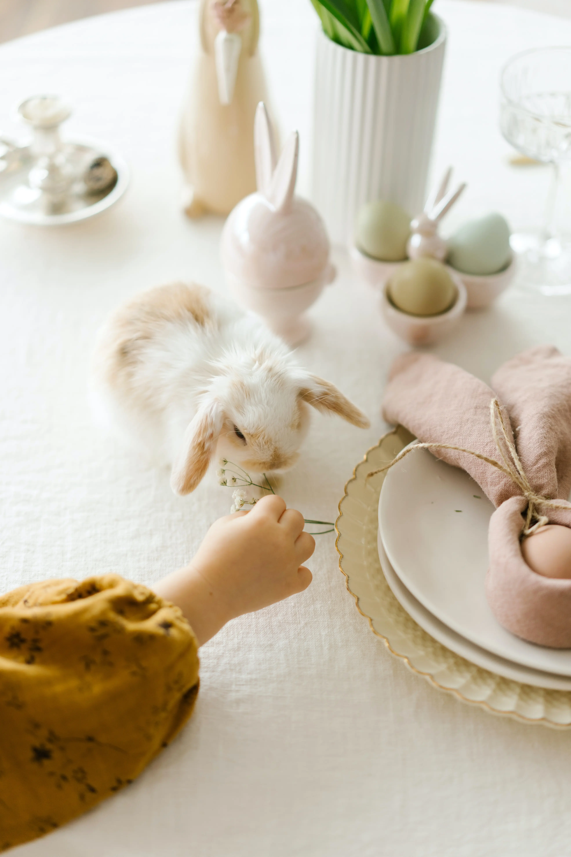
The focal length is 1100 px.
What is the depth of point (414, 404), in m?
0.706
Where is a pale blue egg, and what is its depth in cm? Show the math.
Pixel: (480, 246)
Edges: (452, 266), (508, 226)
Size in the image = √((508 - 452)² + (266 - 226)²) = 69 px
True size ≈ 5.0 cm
Depth = focal length × true size / size in the image = 1100 × 5.0 / 69 = 79.7 cm
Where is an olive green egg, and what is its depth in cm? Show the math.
Pixel: (422, 288)
Edges: (388, 284), (457, 291)
Size in the image = √((457 - 388)² + (291 - 284)²) = 69 px
True size ≈ 4.8 cm
Depth = focal length × true size / size in the image = 1100 × 4.8 / 69 = 76.5 cm
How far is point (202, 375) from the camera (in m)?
0.685
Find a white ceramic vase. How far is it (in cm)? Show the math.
Pixel: (373, 128)
Edges: (337, 243), (431, 15)
Size in the image = √((431 - 337)² + (243 - 15)²) = 247 px
True size ≈ 18.2 cm
Depth = focal length × true size / size in the image = 1100 × 18.2 / 247 = 81.1 cm
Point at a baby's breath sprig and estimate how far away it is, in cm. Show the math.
Pixel: (246, 481)
Edges: (216, 471), (331, 532)
Size in the image = √((331 - 216)² + (532 - 471)²) = 130 px
True size ≈ 8.2 cm
Depth = focal length × true size / size in the image = 1100 × 8.2 / 130 = 69.4 cm
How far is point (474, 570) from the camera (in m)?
0.632
